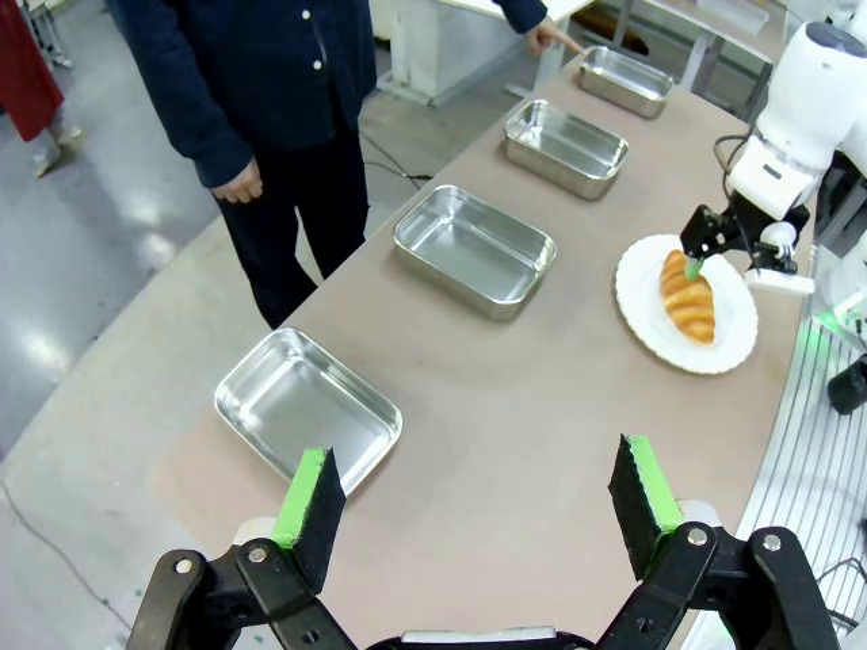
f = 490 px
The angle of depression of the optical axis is 60°.
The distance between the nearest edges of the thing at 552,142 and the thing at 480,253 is 13.2 cm.
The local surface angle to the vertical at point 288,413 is 83°.
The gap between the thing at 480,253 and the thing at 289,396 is 15.0 cm.
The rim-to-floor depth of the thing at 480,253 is 4.1 cm.
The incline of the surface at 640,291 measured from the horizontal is 4°.
